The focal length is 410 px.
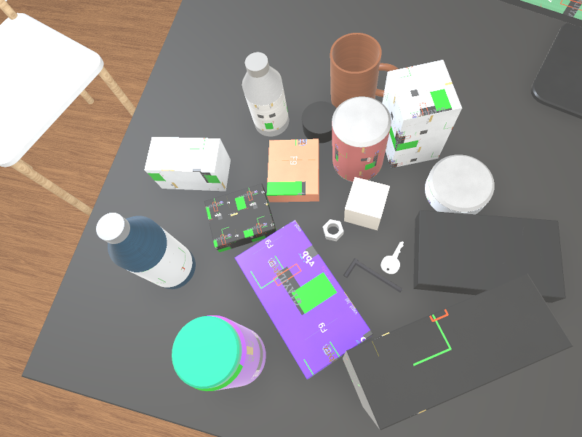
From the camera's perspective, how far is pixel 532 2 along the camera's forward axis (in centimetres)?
58.0

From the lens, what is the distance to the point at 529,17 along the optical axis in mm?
677

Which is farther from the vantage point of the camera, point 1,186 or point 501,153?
point 1,186

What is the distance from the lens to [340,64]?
625mm

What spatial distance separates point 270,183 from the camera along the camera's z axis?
59.1cm

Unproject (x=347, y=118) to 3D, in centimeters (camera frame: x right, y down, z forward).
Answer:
(7.1, -12.6, 51.9)

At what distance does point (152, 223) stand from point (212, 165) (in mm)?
131

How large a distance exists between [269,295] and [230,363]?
0.14 meters

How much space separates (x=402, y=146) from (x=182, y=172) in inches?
11.96

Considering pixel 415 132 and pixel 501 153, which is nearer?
pixel 415 132

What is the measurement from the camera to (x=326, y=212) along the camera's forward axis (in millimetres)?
596

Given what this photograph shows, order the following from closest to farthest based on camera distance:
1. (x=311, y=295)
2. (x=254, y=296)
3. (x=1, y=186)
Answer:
(x=311, y=295)
(x=254, y=296)
(x=1, y=186)

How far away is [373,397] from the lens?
31.0 centimetres

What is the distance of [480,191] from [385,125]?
16.0 centimetres

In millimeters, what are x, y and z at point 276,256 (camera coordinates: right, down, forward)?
(-19, 49, 542)

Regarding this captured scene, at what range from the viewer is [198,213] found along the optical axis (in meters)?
0.62

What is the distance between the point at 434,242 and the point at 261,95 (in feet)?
0.98

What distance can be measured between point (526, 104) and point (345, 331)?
44.0 cm

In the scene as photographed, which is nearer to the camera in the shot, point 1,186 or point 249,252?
point 249,252

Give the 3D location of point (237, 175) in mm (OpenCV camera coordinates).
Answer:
(-82, -66, 632)

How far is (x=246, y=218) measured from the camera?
1.891ft

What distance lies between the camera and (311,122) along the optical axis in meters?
0.62

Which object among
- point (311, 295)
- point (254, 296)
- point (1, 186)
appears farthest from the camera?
point (1, 186)
